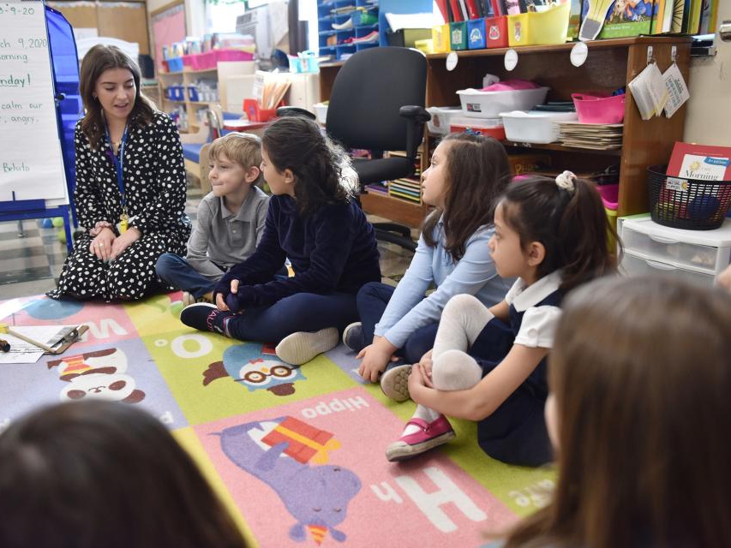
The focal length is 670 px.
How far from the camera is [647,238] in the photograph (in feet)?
6.65

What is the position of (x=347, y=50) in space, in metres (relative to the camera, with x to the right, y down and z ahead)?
(-0.09, -1.12, 3.34)

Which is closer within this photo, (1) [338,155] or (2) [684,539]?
(2) [684,539]

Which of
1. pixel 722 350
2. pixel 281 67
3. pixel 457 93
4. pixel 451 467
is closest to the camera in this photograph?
pixel 722 350

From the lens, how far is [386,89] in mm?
2627

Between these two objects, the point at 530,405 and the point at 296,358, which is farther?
the point at 296,358

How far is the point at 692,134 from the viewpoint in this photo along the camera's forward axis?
6.94 feet

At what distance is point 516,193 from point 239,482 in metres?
0.72

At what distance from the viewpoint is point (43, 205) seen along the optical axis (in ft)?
8.40

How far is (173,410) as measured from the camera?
147cm

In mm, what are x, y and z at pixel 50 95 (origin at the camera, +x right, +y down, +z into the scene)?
(-1214, -688, 2549)

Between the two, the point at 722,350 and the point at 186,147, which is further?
the point at 186,147

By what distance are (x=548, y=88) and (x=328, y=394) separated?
1.61 metres

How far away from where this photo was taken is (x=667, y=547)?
0.48m

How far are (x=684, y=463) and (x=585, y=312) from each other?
0.13 m

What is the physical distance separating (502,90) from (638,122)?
60cm

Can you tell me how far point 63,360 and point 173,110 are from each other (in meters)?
5.64

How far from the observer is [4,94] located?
248 cm

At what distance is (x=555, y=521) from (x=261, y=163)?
1659mm

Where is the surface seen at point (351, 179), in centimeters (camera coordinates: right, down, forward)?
(-4, -26, 183)

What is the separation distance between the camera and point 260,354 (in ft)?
5.83

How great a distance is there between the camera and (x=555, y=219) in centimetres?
119

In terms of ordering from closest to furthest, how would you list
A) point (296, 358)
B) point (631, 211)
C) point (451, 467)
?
point (451, 467) < point (296, 358) < point (631, 211)
